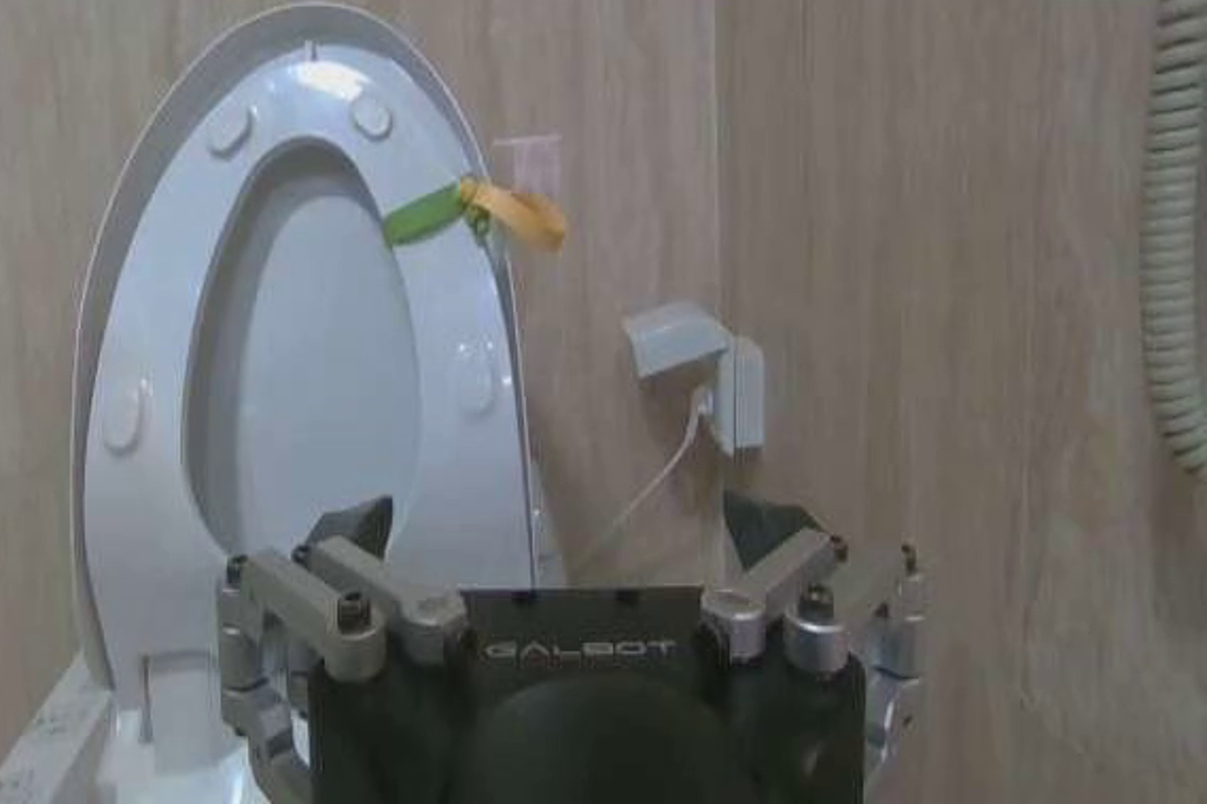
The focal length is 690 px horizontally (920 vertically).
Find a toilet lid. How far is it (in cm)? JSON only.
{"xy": [281, 370], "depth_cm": 63.4}
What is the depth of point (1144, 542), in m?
0.342
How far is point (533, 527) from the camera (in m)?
0.567
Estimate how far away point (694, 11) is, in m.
0.913
